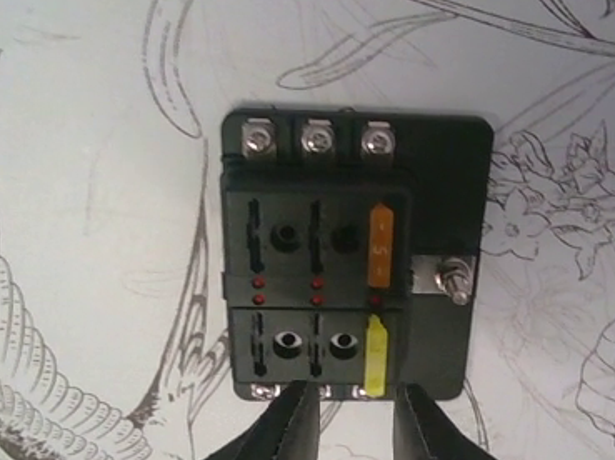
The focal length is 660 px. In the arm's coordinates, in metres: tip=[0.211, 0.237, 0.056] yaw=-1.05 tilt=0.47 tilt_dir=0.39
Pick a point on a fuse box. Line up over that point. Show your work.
Fuse box: pixel (344, 257)
Spot straight below the gripper: (337, 343)
Error right in the picture: about 0.002 m
Error up in the picture: about 0.024 m
Picture right, in the arm's axes = (cos(yaw), sin(yaw)) = (cos(-1.05), sin(-1.05)) = (0.498, -0.867)
Picture up, in the arm's axes = (-sin(yaw), cos(yaw)) = (0.867, 0.498)
Move = error right * picture right + error up * picture up = 0.002 * (0.498, -0.867) + 0.024 * (0.867, 0.498) = (0.022, 0.010) m
Target = tip + move = (0.211, 0.237) + (0.022, 0.010) = (0.233, 0.247) m
Length of the move = sqrt(0.022^2 + 0.010^2) = 0.024 m
Lined up to begin with (within 0.02 m)? 0.024 >= 0.02, so no
